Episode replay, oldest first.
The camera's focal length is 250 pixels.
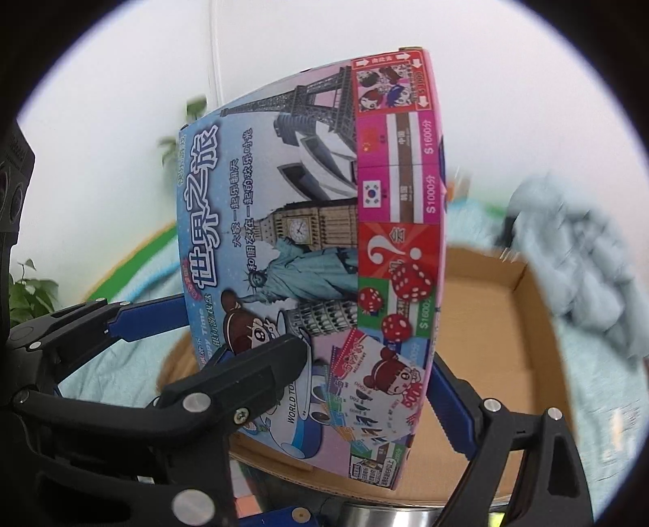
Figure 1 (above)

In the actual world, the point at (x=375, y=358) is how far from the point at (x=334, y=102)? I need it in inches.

3.7

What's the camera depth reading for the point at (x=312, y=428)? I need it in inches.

4.2

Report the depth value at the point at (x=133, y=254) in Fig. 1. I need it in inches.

25.0

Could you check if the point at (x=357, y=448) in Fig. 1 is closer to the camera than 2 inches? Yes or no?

No.

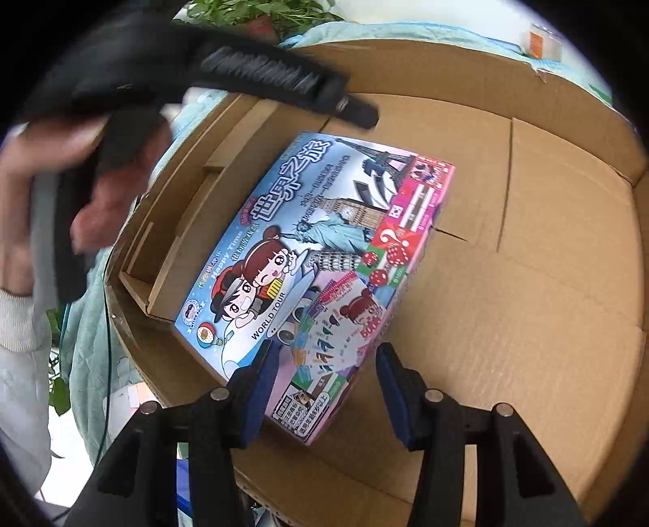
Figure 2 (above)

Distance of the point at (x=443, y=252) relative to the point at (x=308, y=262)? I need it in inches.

3.8

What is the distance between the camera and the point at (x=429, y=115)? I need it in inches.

7.8

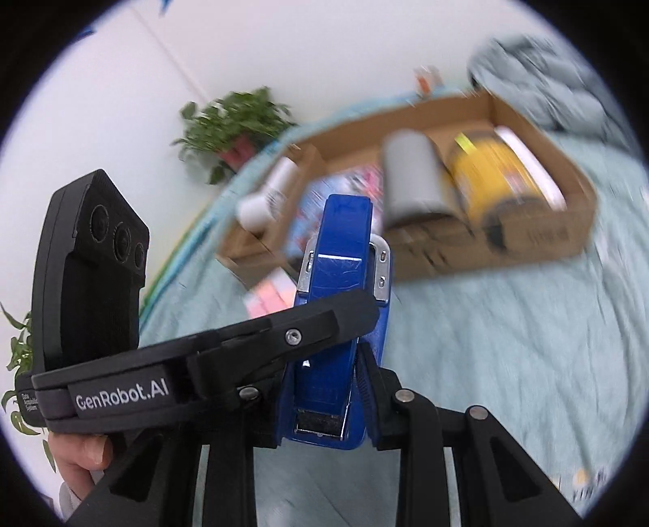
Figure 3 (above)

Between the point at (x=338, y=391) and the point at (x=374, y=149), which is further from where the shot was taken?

point at (x=374, y=149)

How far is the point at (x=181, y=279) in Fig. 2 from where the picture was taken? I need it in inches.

7.4

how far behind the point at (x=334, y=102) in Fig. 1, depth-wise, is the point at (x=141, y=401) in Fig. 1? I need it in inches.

6.8

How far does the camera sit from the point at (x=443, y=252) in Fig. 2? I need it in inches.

6.5

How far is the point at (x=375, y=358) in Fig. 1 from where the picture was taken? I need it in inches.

3.4

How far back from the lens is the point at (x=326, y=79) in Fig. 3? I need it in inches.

29.8

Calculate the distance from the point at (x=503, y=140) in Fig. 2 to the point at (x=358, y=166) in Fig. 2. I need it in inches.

6.1

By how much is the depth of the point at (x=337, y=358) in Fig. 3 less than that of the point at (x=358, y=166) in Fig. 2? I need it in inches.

2.8

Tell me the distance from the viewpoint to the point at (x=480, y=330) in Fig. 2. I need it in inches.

5.4

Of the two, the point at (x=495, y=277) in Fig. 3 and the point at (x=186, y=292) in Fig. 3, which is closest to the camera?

point at (x=495, y=277) in Fig. 3

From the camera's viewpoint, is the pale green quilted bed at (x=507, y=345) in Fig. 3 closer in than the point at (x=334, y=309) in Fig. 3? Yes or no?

No.

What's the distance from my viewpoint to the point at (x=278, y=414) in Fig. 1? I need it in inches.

4.6

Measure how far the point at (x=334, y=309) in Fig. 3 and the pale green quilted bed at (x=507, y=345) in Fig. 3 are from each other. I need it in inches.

6.8

